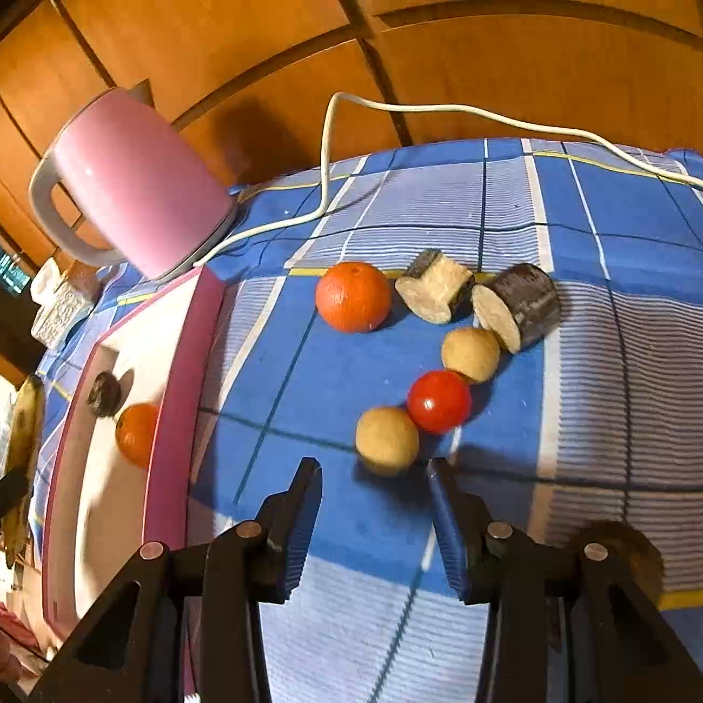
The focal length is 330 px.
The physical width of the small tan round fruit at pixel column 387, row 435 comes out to 2.5 cm.
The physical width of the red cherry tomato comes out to 2.6 cm.
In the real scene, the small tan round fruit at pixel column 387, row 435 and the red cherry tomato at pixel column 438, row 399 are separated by 2.4 cm, point to point.
